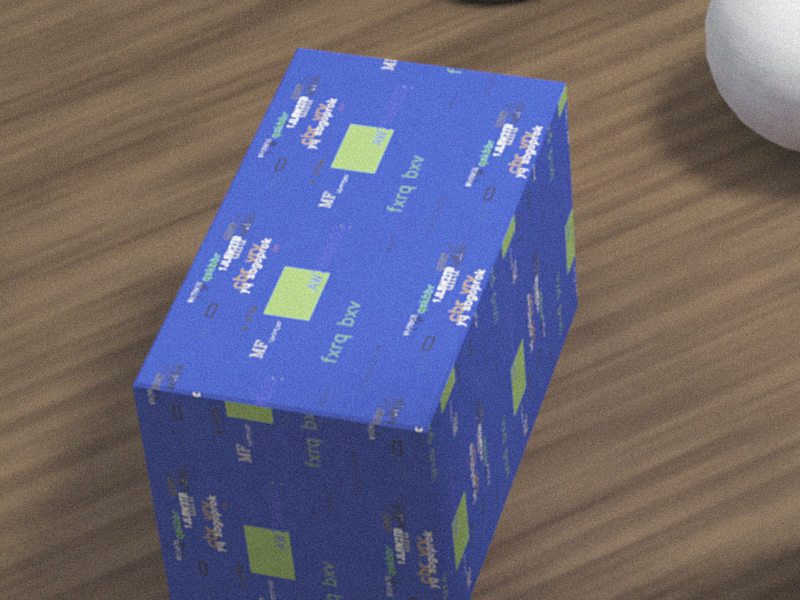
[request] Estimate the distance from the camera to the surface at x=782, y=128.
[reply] 92.4 centimetres
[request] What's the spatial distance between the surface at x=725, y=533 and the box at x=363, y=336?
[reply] 11.4 centimetres
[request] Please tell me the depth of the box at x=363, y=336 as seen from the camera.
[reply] 79.8 centimetres
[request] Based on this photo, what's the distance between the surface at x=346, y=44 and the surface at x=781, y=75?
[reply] 14.8 centimetres
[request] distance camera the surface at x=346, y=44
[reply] 100.2 centimetres
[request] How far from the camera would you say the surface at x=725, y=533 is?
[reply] 85.1 centimetres
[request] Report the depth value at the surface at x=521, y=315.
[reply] 85.0 centimetres
